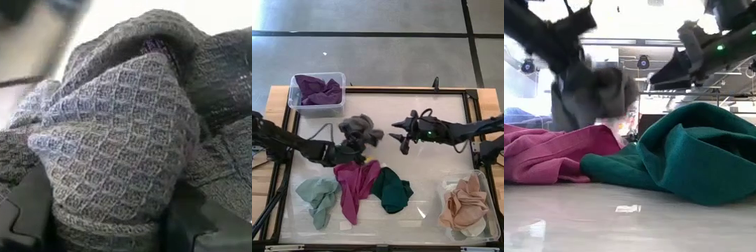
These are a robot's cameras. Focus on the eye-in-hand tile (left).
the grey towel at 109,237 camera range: 7.3 cm
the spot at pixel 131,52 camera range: 9.3 cm
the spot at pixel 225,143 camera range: 10.6 cm
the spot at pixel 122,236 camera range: 7.3 cm
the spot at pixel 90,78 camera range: 9.0 cm
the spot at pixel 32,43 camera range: 299.4 cm
